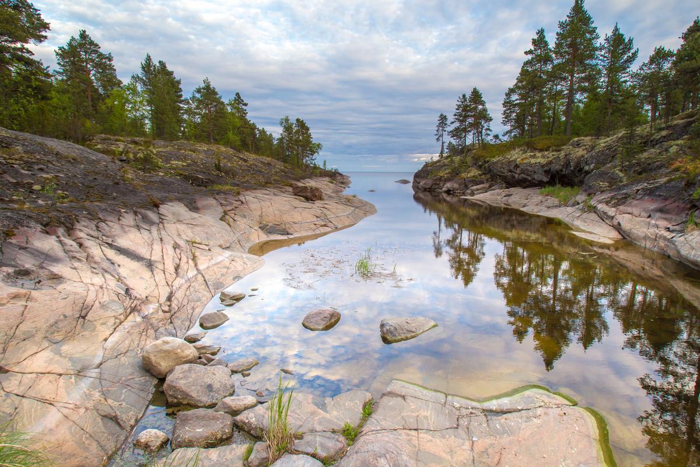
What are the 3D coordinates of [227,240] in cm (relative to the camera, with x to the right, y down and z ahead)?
(-705, 39, 1911)

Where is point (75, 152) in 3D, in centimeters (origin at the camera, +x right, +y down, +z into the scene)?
(-1740, -512, 2098)

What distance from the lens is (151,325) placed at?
9484 mm

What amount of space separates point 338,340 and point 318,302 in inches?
122

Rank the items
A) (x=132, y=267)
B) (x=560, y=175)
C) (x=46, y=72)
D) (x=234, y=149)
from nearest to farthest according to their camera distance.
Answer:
1. (x=132, y=267)
2. (x=46, y=72)
3. (x=560, y=175)
4. (x=234, y=149)

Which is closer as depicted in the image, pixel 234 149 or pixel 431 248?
pixel 431 248

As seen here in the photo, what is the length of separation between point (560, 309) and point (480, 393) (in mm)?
6757

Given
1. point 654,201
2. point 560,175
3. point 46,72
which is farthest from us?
point 560,175

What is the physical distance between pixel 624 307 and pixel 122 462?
15574 millimetres

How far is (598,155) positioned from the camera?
34.8m

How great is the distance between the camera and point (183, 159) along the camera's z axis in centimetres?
3281

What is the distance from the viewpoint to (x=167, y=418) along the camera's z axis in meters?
6.51

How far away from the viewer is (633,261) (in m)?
18.1

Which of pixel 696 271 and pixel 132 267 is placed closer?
pixel 132 267

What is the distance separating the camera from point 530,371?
8312 mm

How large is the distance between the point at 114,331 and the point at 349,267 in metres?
11.1

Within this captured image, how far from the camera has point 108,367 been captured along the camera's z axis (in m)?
7.21

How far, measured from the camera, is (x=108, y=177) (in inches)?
787

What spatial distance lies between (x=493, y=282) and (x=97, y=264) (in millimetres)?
15575

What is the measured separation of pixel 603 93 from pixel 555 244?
1317 inches

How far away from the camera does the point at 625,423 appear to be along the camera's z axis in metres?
6.43

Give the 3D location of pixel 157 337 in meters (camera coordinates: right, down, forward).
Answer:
(-5.35, 2.89, 9.19)

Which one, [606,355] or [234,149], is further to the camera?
[234,149]
